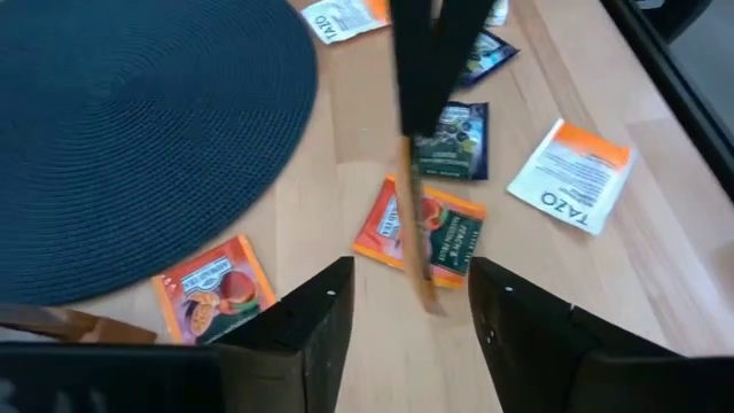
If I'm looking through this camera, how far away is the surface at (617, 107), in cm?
Maybe 30.4 centimeters.
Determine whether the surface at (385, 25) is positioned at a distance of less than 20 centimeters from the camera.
No
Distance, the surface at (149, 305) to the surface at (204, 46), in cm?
About 23.8 centimeters.
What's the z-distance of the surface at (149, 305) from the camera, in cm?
Its depth is about 23.5 centimeters.
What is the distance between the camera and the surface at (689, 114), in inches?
Looks like 11.6 inches.
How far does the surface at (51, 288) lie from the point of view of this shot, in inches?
The surface at (51, 288) sits about 9.4 inches away.
